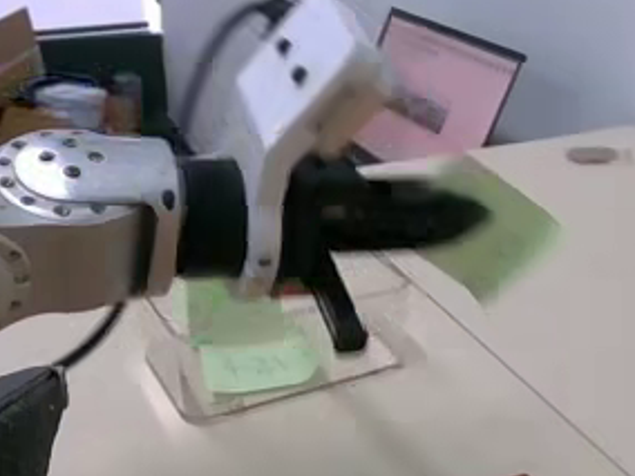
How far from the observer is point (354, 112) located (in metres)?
0.30

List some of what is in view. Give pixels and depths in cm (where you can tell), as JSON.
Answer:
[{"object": "clear box", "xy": [242, 383]}, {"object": "green note", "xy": [517, 231], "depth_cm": 41.1}]

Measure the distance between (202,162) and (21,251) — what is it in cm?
7.8

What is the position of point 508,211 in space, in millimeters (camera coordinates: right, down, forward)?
(86, -11, 403)

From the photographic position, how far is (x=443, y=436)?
0.47 meters

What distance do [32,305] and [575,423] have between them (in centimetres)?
30.8

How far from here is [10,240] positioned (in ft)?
0.90

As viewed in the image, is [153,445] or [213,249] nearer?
[213,249]

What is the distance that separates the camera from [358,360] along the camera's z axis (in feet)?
1.75

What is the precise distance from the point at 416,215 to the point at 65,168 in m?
0.14

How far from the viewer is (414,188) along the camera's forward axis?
359mm

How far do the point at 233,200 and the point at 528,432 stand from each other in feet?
0.78

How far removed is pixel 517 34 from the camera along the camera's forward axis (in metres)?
1.12

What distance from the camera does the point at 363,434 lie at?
464 millimetres

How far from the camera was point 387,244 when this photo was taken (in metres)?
0.36

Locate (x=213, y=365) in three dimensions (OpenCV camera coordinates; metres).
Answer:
(-0.062, 0.077, 0.517)
